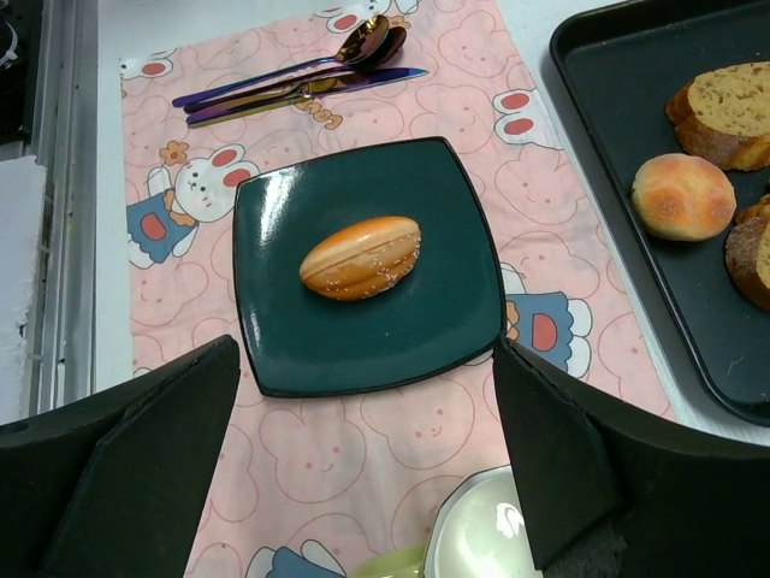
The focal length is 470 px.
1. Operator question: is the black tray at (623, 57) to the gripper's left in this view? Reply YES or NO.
NO
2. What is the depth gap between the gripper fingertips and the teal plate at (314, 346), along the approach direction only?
9.5 cm more.
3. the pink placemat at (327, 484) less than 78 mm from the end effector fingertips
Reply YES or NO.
NO
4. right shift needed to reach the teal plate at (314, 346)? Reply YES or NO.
NO
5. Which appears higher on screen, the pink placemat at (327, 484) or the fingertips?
In the camera image, the fingertips appear higher than the pink placemat at (327, 484).
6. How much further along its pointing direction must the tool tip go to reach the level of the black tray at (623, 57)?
Close to 33.0 cm.
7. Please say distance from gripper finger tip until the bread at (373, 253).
roughly 15.4 cm
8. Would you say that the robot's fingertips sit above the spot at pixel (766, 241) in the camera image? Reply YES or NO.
NO.
